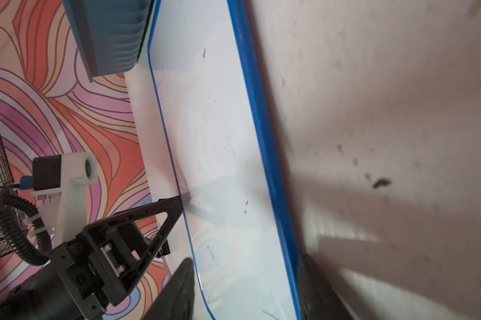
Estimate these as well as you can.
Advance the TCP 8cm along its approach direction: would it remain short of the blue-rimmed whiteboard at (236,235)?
No
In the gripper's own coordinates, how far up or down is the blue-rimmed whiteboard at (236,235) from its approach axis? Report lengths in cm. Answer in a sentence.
The gripper's vertical error to the blue-rimmed whiteboard at (236,235), expressed in its own frame, is 5cm down.
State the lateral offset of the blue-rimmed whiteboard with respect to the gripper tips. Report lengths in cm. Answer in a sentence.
To be in line with the blue-rimmed whiteboard, the fingertips should slide 1cm left.
